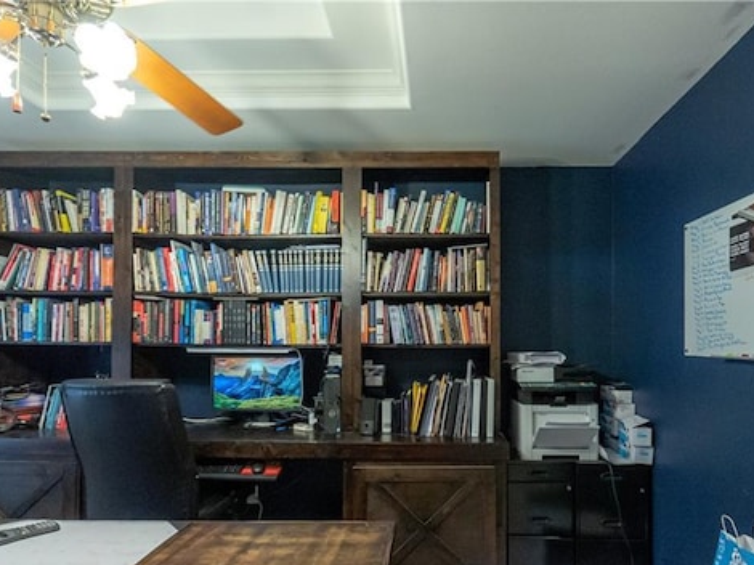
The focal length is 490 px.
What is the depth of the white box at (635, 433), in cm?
246.1
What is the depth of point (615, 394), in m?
2.67
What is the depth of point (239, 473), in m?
2.26
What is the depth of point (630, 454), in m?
2.46
